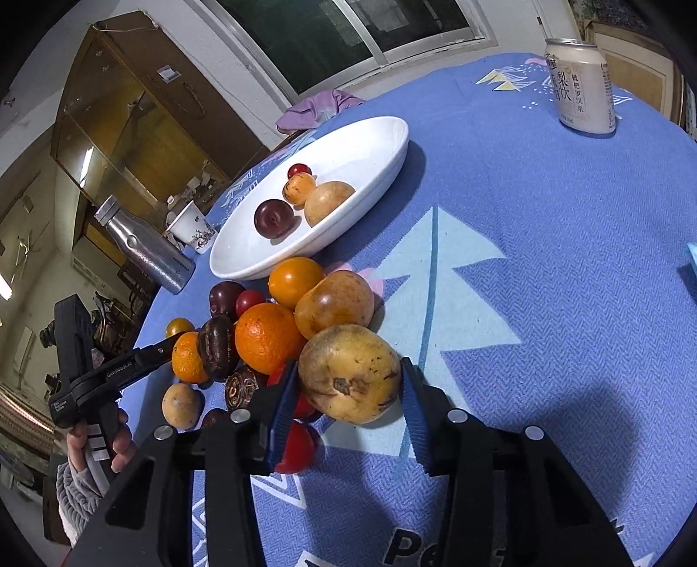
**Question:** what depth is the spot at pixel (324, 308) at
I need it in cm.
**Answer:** Depth: 13.0 cm.

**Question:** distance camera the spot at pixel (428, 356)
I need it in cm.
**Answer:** Maybe 12.4 cm.

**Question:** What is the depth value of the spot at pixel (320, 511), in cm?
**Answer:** Close to 10.1 cm.

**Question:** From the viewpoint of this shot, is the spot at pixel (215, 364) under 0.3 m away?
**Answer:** Yes

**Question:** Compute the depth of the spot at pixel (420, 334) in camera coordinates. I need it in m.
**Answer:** The spot at pixel (420, 334) sits about 0.133 m away.

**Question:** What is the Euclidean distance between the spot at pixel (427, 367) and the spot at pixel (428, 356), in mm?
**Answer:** ~6 mm

